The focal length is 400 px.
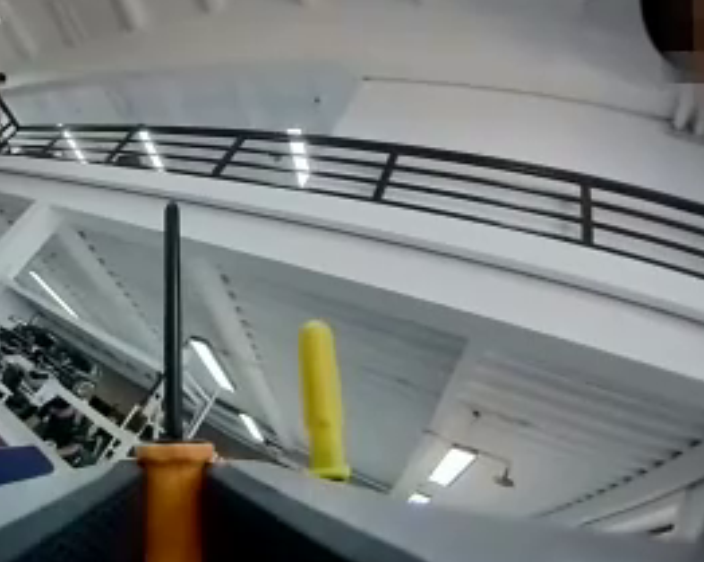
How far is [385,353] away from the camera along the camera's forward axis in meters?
3.379

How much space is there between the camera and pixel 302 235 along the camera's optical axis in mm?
2421

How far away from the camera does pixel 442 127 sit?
11.799ft

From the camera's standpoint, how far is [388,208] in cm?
241.9

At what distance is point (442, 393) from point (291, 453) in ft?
12.158

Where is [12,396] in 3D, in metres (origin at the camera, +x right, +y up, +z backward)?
(-2.464, -0.958, -2.269)

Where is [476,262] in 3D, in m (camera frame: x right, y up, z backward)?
(0.651, 0.094, -2.262)

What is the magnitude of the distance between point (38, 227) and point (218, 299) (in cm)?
178.2

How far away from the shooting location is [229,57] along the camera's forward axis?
444.3cm

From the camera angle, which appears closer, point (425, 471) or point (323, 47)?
point (323, 47)

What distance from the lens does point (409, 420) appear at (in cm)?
420.5

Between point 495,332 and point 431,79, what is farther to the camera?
point 431,79

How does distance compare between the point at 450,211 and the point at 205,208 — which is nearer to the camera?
the point at 205,208

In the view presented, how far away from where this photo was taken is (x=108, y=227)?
9.136 feet

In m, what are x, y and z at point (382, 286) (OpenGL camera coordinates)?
(0.160, -0.028, -2.225)

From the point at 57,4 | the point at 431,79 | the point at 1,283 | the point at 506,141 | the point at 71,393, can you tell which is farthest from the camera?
the point at 57,4

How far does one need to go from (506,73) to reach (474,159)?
1.454 meters

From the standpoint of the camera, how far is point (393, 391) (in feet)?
12.544

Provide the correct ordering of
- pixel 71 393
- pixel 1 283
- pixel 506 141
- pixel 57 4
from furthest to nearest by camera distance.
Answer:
pixel 57 4 → pixel 506 141 → pixel 1 283 → pixel 71 393

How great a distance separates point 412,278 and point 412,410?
211.8 centimetres

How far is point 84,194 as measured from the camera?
2.831m

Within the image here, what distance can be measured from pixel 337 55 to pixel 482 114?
1674 millimetres

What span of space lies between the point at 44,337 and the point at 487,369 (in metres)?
3.158
